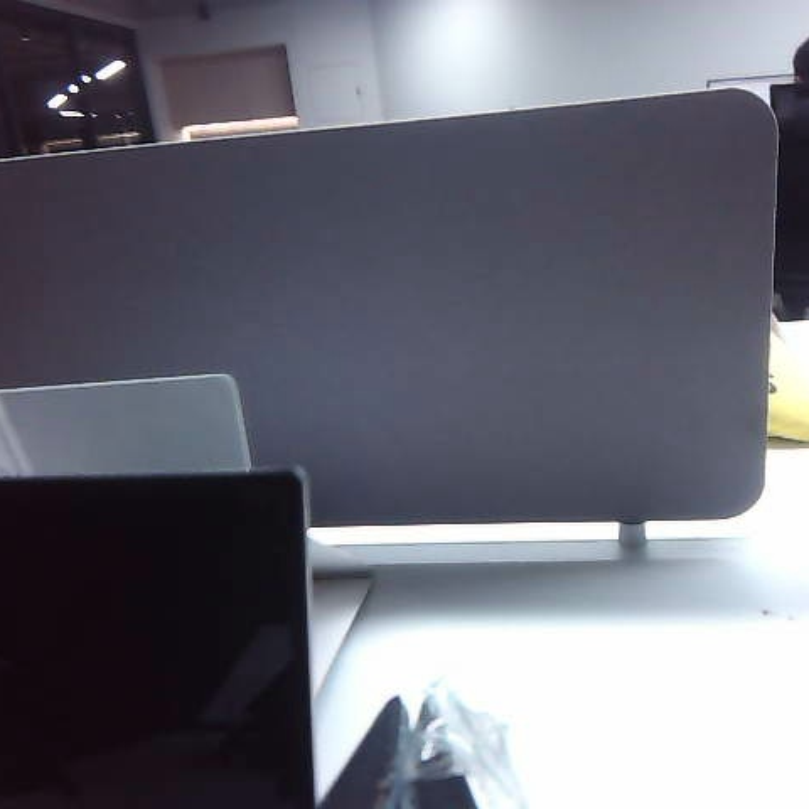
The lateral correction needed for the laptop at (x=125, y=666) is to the left.
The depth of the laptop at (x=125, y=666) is 27.5 centimetres.
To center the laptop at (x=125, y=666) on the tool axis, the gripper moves 12.2 centimetres to the left and 14.2 centimetres down.
